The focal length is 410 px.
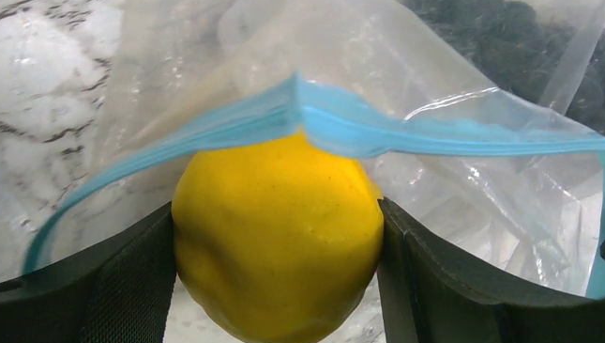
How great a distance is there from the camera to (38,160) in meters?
0.141

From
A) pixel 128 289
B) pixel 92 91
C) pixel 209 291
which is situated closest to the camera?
pixel 128 289

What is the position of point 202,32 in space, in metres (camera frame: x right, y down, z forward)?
(-0.037, -0.051, 0.148)

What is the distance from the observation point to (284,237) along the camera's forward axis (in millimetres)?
111

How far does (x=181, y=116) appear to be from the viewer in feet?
0.503

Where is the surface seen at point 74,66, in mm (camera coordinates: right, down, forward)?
(-78, -36, 136)

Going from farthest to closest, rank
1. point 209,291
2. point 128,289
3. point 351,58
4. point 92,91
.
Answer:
point 351,58 → point 92,91 → point 209,291 → point 128,289

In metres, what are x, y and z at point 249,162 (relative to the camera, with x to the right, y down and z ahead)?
(-0.015, -0.003, 0.116)

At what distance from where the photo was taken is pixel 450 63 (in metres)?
0.184

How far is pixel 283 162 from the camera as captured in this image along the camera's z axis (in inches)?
4.57

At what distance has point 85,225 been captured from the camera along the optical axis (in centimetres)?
15.3

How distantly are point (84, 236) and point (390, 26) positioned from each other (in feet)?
0.491

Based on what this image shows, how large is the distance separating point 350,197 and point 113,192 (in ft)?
0.305

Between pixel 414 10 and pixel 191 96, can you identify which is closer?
pixel 191 96

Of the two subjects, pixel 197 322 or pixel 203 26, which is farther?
pixel 197 322

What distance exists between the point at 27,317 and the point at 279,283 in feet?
0.208

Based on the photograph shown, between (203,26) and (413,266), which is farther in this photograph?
(203,26)

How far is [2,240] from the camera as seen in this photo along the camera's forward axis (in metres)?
0.144

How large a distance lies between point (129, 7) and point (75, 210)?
7.7cm

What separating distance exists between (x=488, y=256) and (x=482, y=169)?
0.187ft

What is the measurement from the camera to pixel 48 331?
0.066m

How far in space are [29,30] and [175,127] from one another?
5.6 centimetres

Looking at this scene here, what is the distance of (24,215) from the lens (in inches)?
5.69
